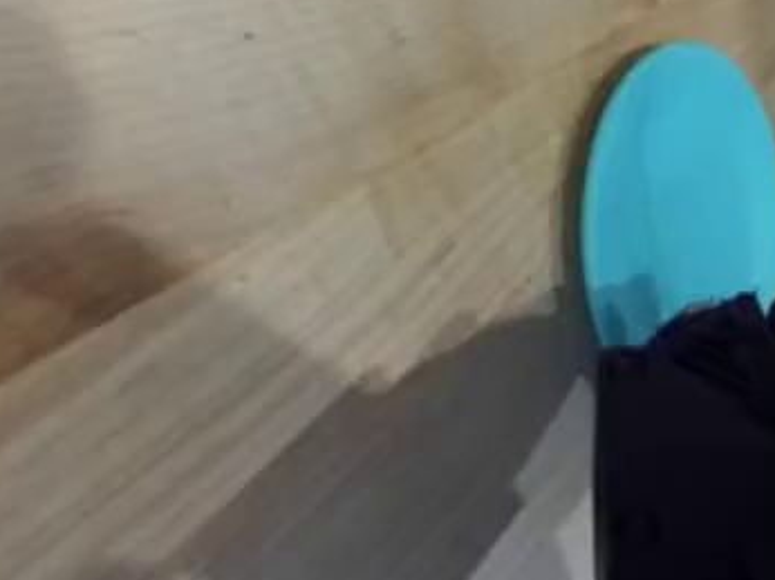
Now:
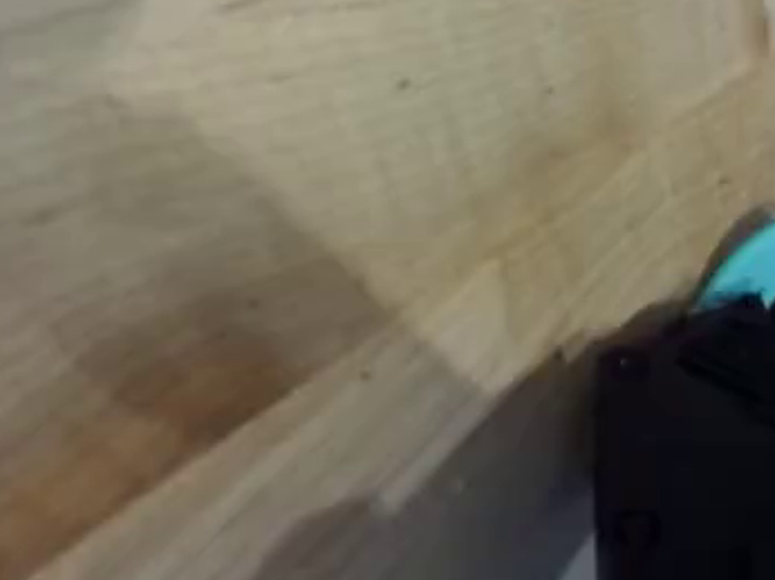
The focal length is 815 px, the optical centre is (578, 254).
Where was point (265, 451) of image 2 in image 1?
[151, 332]
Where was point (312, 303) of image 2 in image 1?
[181, 214]
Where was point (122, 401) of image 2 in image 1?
[14, 283]
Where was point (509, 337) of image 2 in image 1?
[390, 252]
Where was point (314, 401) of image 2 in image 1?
[193, 295]
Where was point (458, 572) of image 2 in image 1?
[363, 455]
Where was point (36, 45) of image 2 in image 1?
out of view
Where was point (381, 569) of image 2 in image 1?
[281, 443]
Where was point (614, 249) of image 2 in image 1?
[499, 180]
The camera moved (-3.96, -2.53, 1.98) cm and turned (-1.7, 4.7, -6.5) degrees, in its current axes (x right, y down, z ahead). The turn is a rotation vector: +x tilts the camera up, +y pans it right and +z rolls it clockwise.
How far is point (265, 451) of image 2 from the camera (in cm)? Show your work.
Match in image 1: (151, 332)
Lens distortion: small
Without the rotation = (151, 332) rotated by (1.7, -4.7, 6.5) degrees = (58, 256)
Shift in x = 58 - 265 = -207 px
Pixels from centre = 58 - 578 = -520 px
Depth = (focal length · move right - pixels from centre · move ahead) / shift = (815 · (-3.96) - (-520) · 1.98) / (-207) = (-3227.4 - (-1029.6)) / (-207) = -2197.8 / (-207) = 10.6 cm
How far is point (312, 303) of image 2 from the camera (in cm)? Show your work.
Match in image 1: (181, 214)
Lens distortion: small
Without the rotation = (181, 214) rotated by (1.7, -4.7, 6.5) degrees = (102, 137)
Shift in x = 102 - 312 = -210 px
Pixels from centre = 102 - 578 = -476 px
Depth = (focal length · move right - pixels from centre · move ahead) / shift = (815 · (-3.96) - (-476) · 1.98) / (-210) = (-3227.4 - (-942.48)) / (-210) = -2284.92 / (-210) = 10.9 cm
